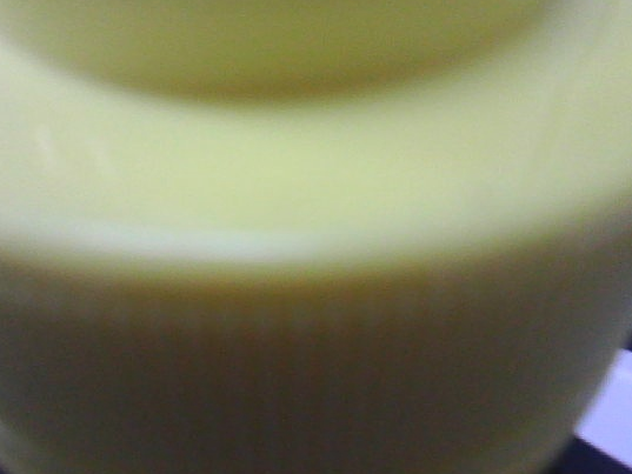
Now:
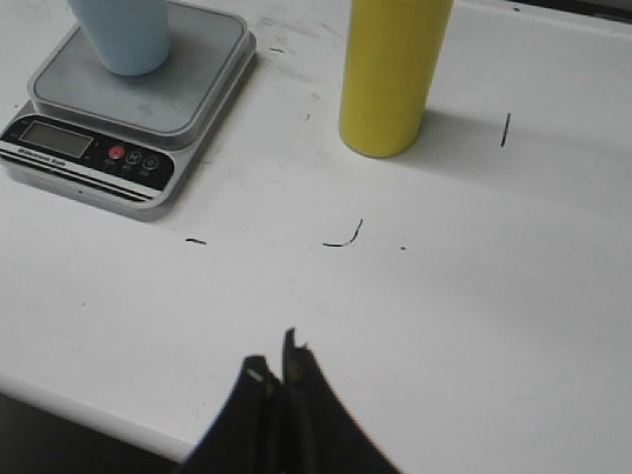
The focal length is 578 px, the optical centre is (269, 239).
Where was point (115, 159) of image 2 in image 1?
out of view
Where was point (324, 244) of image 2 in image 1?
out of view
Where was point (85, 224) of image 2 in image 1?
out of view
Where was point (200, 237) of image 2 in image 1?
out of view
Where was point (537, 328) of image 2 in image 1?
out of view
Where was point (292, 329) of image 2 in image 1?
out of view
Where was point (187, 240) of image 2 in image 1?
out of view
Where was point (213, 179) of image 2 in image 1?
out of view
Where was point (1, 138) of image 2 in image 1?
out of view
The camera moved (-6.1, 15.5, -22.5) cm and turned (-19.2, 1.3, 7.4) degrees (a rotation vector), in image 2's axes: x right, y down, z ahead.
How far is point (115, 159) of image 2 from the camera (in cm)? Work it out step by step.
Match in image 1: out of view, so can't triangulate
Depth ≈ 43.5 cm
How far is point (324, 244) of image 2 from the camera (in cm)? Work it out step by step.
Match in image 1: out of view, so can't triangulate
Depth ≈ 41.5 cm
